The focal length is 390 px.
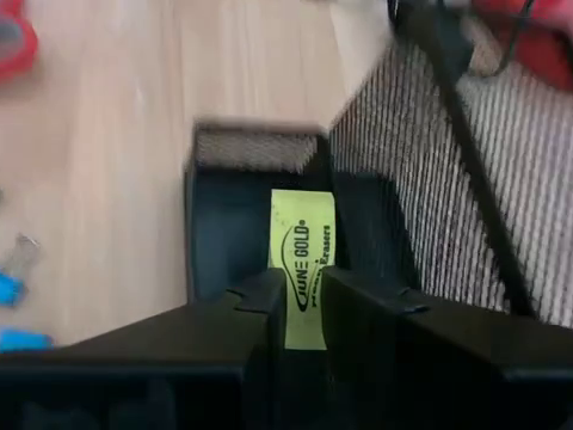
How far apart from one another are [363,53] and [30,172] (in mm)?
196

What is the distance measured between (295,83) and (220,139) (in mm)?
85

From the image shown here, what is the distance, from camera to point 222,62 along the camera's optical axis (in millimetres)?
201

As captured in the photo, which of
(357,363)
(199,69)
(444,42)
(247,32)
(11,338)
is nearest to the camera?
(357,363)

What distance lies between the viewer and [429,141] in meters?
0.10

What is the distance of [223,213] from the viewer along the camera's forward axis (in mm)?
165

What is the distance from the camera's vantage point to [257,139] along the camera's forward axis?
0.488ft

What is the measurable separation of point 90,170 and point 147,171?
0.02 m

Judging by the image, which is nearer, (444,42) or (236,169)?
(444,42)

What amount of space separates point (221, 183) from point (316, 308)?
8.7 centimetres

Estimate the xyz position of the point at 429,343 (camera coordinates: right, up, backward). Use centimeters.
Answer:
(1.9, -1.7, -5.2)

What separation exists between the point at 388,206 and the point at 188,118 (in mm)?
110

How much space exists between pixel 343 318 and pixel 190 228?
8.7cm

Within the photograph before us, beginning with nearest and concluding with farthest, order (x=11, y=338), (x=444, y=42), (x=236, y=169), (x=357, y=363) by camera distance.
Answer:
(x=357, y=363), (x=444, y=42), (x=11, y=338), (x=236, y=169)

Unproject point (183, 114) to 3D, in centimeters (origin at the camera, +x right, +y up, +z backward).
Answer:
(-5.0, 4.8, -18.1)

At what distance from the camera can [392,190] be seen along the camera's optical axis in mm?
114

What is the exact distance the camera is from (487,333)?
1.94 inches

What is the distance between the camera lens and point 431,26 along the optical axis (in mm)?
99

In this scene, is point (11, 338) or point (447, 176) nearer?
point (447, 176)

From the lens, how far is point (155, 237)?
0.15m

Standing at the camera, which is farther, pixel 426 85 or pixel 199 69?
pixel 199 69

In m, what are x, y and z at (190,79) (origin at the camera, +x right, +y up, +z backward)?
(-0.048, 0.068, -0.190)

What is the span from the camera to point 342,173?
0.461ft
